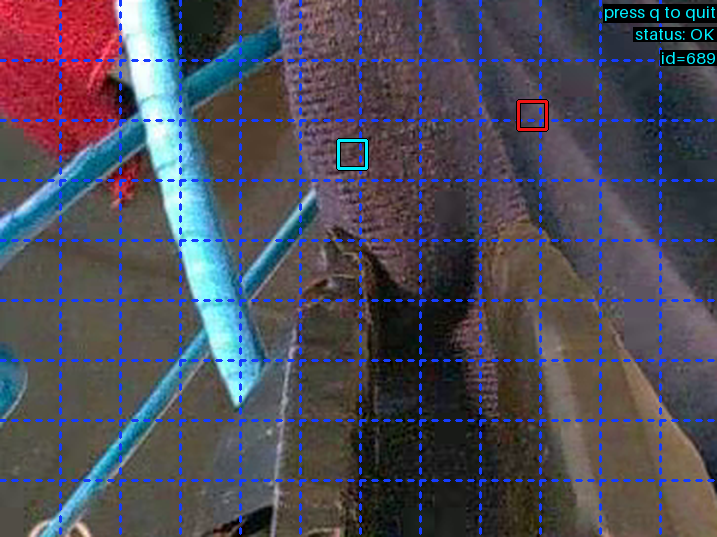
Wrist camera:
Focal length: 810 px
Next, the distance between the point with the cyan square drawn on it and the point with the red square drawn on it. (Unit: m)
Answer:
around 0.050 m
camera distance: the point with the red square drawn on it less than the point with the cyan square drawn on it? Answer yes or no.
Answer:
no
